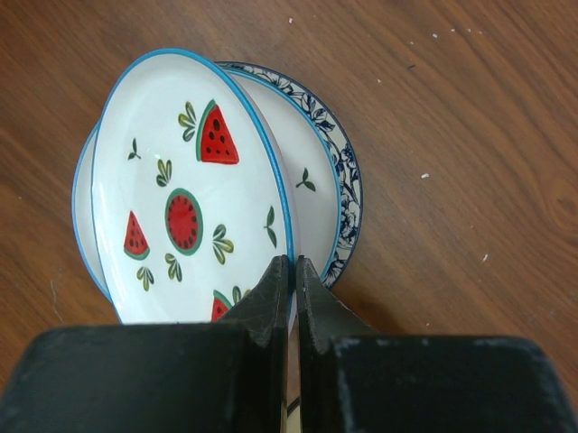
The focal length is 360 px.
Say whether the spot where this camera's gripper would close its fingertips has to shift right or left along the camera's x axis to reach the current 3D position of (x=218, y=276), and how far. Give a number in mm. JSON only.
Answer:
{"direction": "left", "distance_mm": 43}

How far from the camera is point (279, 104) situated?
9.88 inches

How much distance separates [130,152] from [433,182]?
23.3 centimetres

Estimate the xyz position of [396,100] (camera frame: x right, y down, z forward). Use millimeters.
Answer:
(81, -99, 287)

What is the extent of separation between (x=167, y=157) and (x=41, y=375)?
0.661ft

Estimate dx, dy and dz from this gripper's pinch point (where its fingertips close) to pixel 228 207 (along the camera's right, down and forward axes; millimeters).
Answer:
(-34, -25, 36)

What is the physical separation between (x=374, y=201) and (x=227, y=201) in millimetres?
151

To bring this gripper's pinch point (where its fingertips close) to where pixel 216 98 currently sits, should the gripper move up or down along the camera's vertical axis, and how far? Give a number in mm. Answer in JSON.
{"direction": "up", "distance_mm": 79}

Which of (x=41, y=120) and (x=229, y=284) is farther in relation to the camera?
(x=41, y=120)

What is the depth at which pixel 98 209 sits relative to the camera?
26.3cm

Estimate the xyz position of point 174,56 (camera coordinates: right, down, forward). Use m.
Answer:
(-0.062, -0.085, 0.181)

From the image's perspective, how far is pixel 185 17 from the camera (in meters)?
0.291

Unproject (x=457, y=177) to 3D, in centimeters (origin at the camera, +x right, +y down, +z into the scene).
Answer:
(13.3, -3.7, 29.1)

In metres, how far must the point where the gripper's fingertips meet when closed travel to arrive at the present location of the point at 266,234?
0.025

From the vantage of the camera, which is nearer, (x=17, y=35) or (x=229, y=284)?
(x=229, y=284)

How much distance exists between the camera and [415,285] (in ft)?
0.996

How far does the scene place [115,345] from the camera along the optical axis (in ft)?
0.109

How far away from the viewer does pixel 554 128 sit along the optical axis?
281mm

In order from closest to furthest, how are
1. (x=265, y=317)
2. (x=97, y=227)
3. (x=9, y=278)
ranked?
(x=265, y=317) < (x=97, y=227) < (x=9, y=278)

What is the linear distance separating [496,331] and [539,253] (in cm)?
31.8

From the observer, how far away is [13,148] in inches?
12.41

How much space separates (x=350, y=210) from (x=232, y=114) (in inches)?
5.45

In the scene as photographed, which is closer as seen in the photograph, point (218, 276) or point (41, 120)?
point (218, 276)

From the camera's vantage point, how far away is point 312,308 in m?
0.090

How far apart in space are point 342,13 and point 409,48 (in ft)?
0.197

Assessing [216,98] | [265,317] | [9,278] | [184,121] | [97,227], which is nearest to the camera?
[265,317]

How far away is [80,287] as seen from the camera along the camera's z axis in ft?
1.070
